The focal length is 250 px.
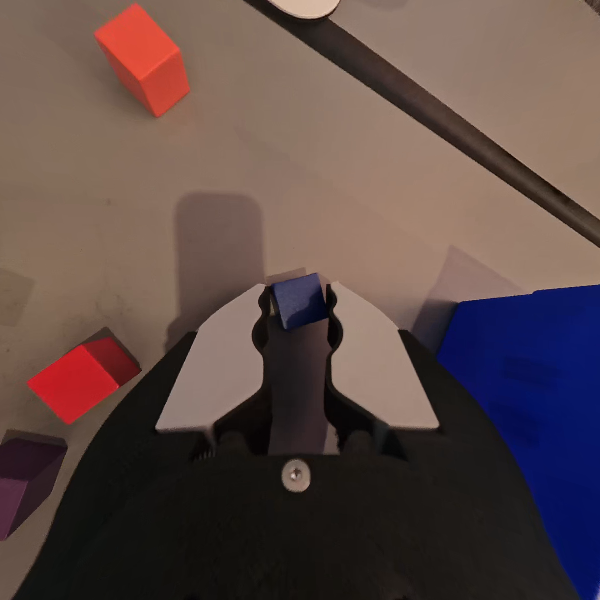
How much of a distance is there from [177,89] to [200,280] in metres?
0.102

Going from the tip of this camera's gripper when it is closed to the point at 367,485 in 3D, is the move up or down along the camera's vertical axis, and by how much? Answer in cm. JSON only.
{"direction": "down", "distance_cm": 4.2}

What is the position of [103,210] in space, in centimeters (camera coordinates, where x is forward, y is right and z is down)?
(13.3, -10.4, -4.8)

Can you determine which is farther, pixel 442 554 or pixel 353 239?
pixel 353 239

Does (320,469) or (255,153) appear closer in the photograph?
(320,469)

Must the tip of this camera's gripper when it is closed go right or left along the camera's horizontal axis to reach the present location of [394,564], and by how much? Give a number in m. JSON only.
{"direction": "right", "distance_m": 0.016}

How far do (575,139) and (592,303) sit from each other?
201mm

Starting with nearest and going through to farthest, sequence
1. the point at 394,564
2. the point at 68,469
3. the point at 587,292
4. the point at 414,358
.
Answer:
the point at 394,564, the point at 414,358, the point at 587,292, the point at 68,469

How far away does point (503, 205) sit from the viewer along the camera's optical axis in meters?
0.192

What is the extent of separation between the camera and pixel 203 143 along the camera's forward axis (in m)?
0.145

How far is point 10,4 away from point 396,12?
0.720 ft

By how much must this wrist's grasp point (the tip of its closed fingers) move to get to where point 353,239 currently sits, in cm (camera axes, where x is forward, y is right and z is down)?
(2.0, 3.6, -3.3)

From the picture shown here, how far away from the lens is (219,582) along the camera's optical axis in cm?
3.8

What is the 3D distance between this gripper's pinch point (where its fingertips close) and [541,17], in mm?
296

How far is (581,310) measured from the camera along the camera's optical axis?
10.7 centimetres

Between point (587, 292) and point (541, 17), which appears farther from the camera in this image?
point (541, 17)

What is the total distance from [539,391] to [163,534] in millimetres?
141

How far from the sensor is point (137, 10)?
4.50 inches

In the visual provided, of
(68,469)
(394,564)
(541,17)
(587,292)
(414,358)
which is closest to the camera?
(394,564)

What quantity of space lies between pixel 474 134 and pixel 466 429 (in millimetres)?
216

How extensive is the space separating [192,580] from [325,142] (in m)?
0.191

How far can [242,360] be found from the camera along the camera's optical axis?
8.2 cm

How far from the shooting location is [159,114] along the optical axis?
0.450ft

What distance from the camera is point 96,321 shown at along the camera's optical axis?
0.436 ft

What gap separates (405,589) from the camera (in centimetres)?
3.8

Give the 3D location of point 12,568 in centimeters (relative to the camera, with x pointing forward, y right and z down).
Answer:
(12.4, -14.2, 13.2)

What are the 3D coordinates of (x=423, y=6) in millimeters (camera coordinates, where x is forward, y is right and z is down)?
(176, 87, -206)
